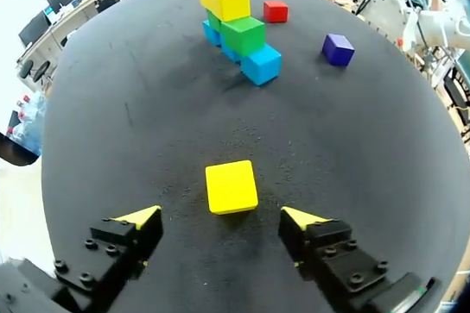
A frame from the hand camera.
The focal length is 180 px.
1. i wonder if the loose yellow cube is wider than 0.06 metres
no
